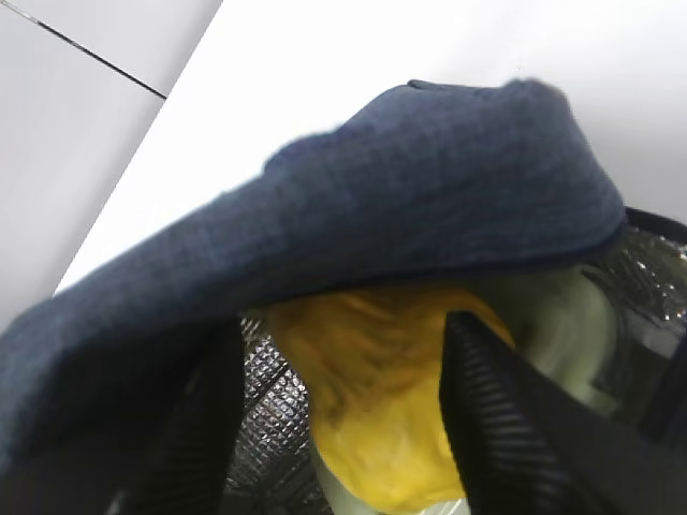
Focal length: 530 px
Guess how far point [303, 39] is from the lens. Answer: 52.1 cm
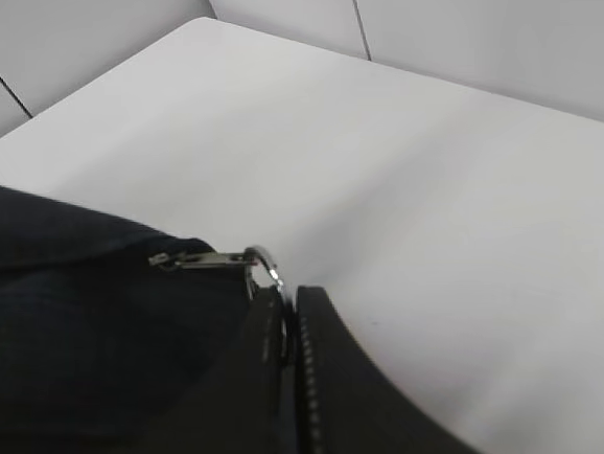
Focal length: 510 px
Guess how far point [501, 349] is from the lens. Answer: 25.8 cm
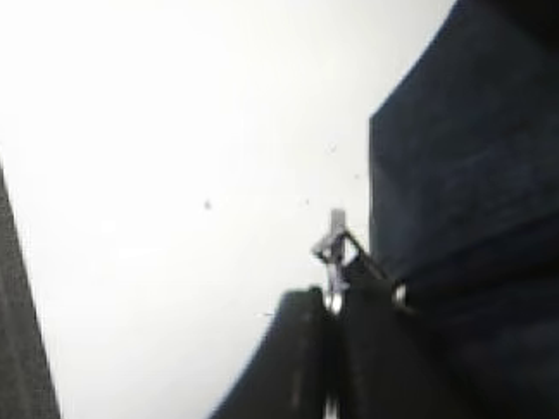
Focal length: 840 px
Guess how far point [76, 192] is from the lens. Answer: 31.7 cm
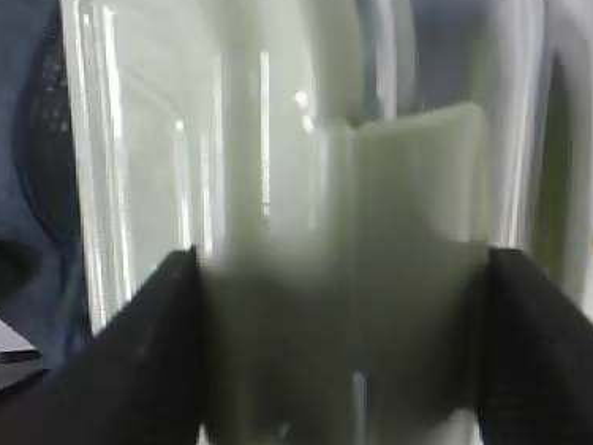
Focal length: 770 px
Guess how far point [222, 51] is from the lens. Answer: 9.8 cm
